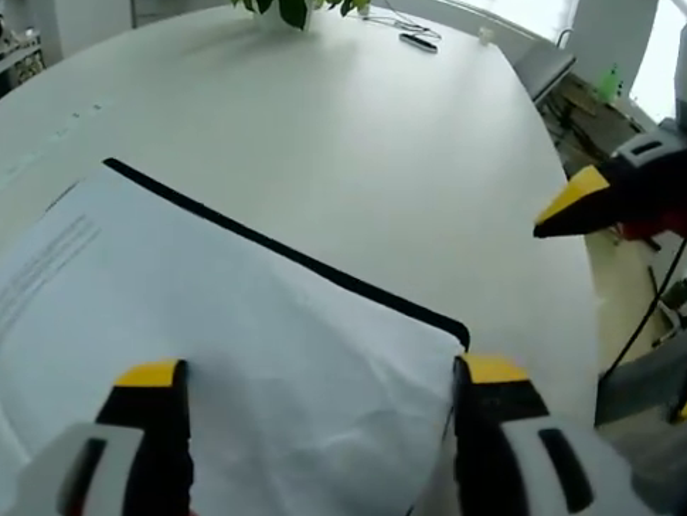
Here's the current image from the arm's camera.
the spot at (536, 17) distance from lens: 1.198m
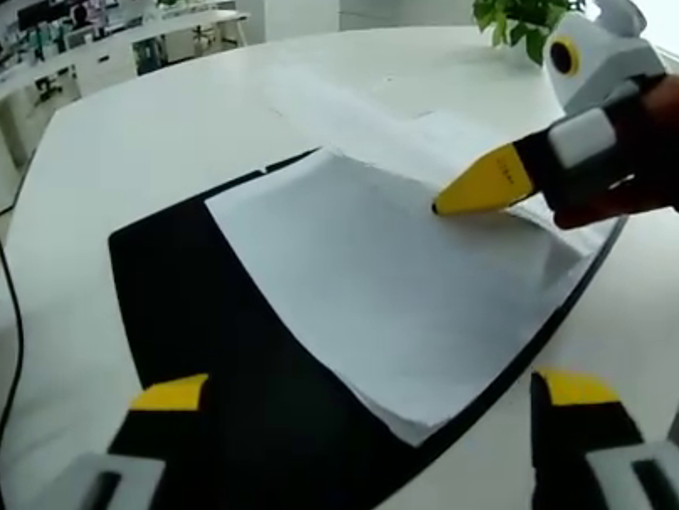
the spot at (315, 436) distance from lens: 0.182m
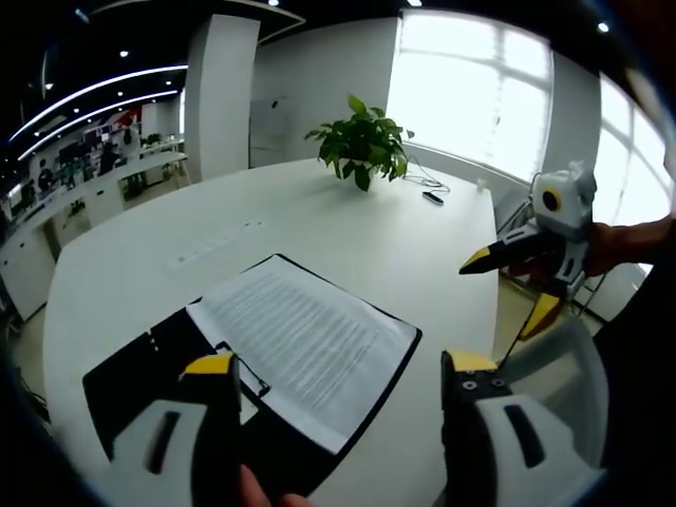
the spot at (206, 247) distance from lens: 0.445m
